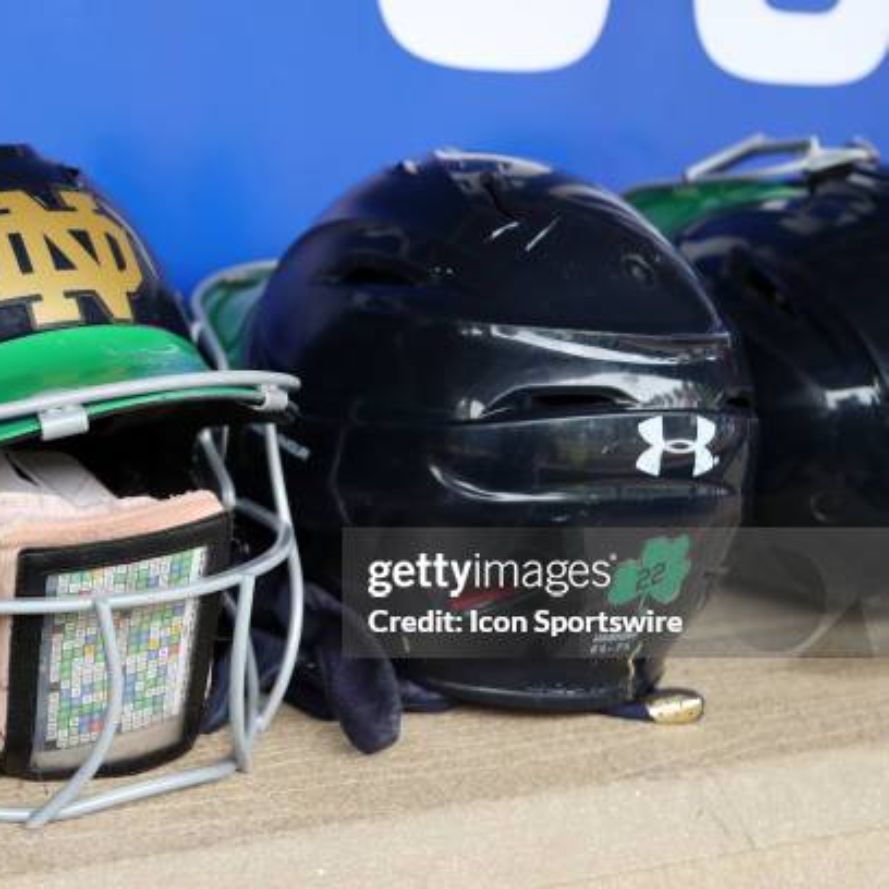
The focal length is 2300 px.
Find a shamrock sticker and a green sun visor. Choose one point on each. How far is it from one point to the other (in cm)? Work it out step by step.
Shamrock sticker: at (652, 571), depth ≈ 102.8 cm
Green sun visor: at (3, 386), depth ≈ 94.0 cm
Difference across the image ≈ 29.3 cm
Depth difference = 102.8 − 94.0 = 8.8 cm
Straight-line distance = √(difference across the image² + depth difference²) = √(29.3² + 8.8²) = 30.6 cm
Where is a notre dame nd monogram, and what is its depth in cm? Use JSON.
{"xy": [57, 256], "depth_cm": 97.3}
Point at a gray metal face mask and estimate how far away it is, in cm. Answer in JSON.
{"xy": [49, 606], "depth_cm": 90.1}
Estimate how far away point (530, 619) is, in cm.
104.1
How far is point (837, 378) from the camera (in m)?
1.119
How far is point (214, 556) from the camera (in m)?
0.955
